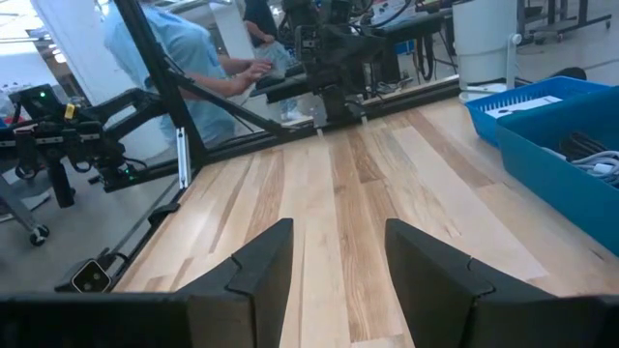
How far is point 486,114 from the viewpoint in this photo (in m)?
0.45

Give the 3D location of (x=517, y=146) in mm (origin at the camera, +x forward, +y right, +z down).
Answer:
(351, 232, -34)

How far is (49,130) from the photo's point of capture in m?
0.68

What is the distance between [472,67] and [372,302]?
0.53 meters

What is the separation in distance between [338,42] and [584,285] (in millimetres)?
446

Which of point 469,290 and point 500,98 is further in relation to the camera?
point 500,98

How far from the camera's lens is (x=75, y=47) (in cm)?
319.7

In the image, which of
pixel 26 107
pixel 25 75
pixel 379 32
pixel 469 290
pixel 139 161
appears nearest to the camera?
pixel 469 290

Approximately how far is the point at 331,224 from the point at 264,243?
0.34 m

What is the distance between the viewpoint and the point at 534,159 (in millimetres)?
327

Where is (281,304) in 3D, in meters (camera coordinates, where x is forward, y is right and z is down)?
(0.085, -0.008, 0.035)

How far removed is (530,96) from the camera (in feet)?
1.61

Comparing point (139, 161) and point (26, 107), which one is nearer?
point (26, 107)

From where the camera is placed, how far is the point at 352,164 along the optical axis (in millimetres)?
553

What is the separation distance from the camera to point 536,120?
15.53 inches

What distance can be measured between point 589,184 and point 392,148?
1.074ft

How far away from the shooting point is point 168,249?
1.563 ft

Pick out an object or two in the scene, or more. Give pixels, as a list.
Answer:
- blue shirt [189, 58]
